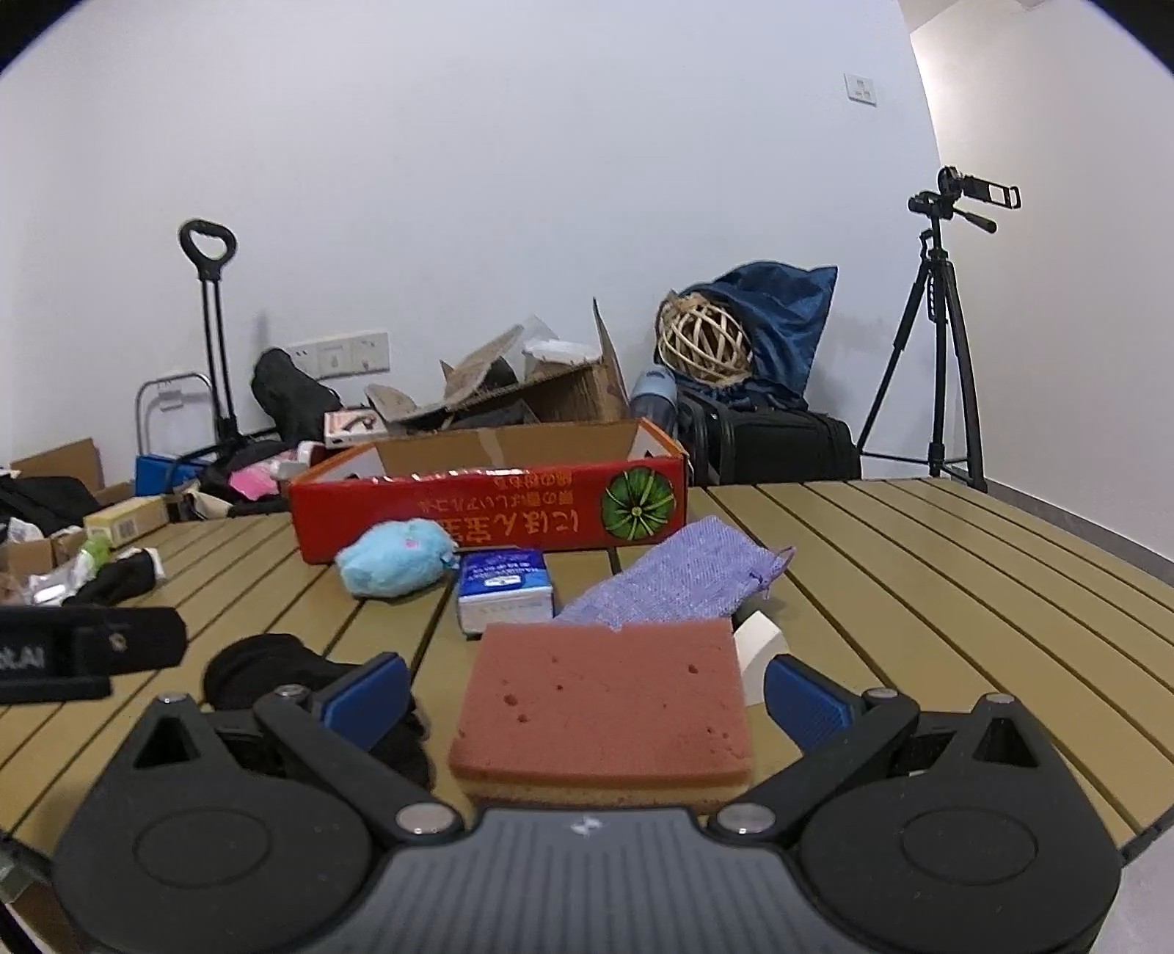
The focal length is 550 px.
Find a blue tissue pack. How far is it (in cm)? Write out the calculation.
Position in the image: (507, 588)
Edges: (456, 596), (554, 590)
Size in pixels = sqrt((554 - 456)^2 + (596 - 590)^2) = 98 px
True size ≈ 5.4 cm
Distance from the camera = focal length * true size / size in pixels = 550 * 5.4 / 98 = 30.3 cm
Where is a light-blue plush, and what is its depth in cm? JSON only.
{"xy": [397, 562], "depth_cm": 34.4}
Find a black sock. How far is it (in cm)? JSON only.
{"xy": [294, 672], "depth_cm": 21.8}
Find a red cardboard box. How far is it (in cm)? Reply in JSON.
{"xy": [485, 507], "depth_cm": 41.2}
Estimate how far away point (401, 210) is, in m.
0.996
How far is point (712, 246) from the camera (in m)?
1.052
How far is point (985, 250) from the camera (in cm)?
175.0
